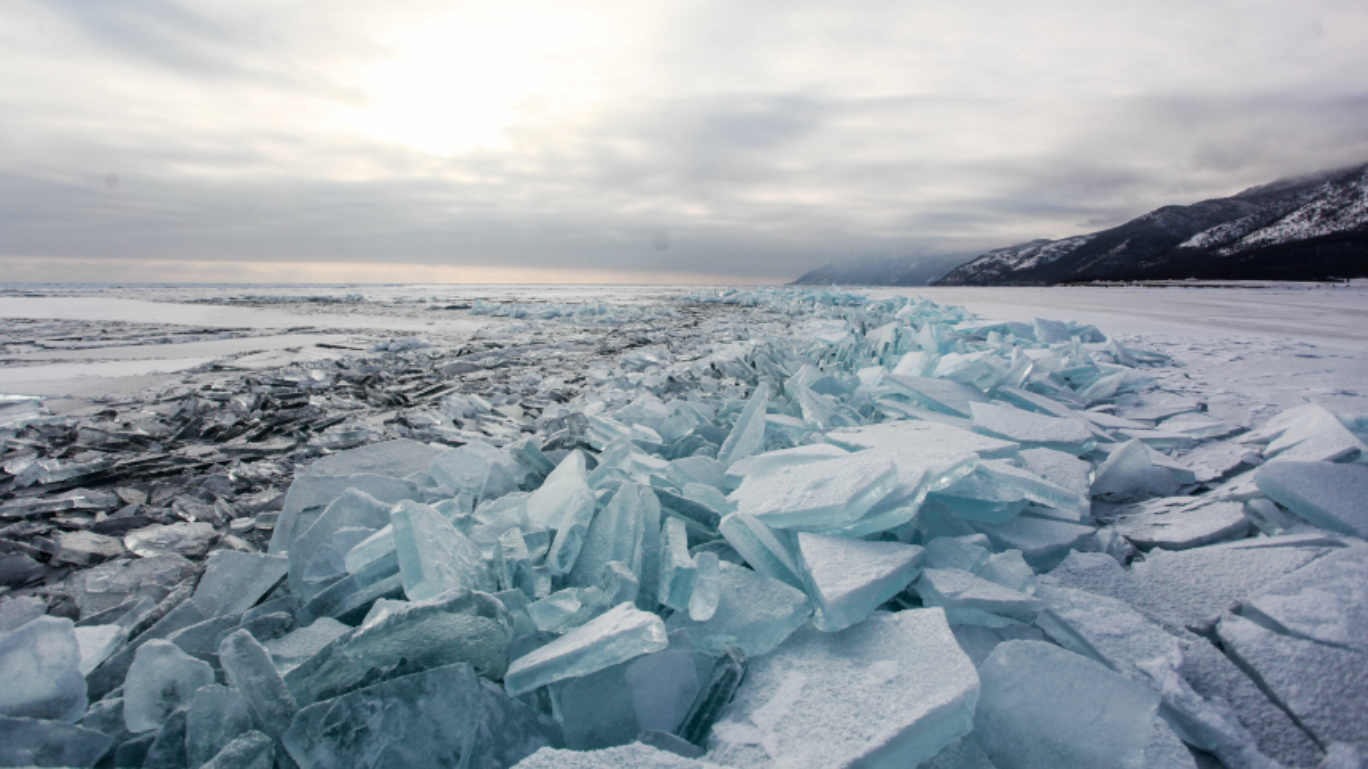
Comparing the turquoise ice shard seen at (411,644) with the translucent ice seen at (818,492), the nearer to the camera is the turquoise ice shard.
